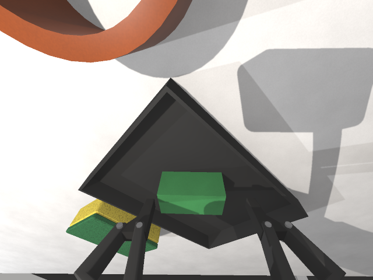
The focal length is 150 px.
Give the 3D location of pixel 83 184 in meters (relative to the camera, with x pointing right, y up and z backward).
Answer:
(-0.106, -0.046, -0.152)

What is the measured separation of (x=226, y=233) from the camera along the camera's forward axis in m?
0.227

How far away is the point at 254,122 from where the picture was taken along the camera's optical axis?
0.127m

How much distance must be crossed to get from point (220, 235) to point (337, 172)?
17.3 cm

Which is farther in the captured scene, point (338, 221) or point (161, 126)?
point (338, 221)

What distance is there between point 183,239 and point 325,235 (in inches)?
9.12

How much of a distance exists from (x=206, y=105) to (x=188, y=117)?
0.018 metres

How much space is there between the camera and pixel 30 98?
12.2 cm

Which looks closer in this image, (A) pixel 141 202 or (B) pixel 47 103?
(B) pixel 47 103

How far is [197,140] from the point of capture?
0.136 meters

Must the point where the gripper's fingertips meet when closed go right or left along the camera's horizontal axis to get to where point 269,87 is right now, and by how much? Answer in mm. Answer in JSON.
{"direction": "right", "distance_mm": 48}

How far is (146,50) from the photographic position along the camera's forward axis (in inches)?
3.89

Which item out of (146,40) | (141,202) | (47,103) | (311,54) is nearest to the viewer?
(146,40)

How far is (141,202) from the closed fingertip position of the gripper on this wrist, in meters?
0.097

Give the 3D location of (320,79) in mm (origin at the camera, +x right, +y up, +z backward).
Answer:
(95, 43, -105)

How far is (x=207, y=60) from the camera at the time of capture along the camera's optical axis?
101mm

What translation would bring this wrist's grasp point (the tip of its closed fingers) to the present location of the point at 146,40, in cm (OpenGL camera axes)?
(-2.8, 9.6, 8.5)

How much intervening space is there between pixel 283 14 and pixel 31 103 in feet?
0.639

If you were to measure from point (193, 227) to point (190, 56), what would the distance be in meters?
0.237

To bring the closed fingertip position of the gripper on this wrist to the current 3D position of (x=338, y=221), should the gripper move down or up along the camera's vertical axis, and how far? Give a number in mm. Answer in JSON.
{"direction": "down", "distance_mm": 57}

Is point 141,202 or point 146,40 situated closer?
point 146,40

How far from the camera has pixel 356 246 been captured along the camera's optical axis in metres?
0.255

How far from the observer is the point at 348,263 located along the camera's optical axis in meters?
0.301

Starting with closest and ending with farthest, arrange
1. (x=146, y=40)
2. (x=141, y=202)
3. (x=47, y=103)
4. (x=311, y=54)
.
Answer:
1. (x=146, y=40)
2. (x=311, y=54)
3. (x=47, y=103)
4. (x=141, y=202)

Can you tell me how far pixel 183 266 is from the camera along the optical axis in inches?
14.08

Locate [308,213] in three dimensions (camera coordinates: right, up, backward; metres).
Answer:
(0.167, -0.101, -0.203)

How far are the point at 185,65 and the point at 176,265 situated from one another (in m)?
0.432
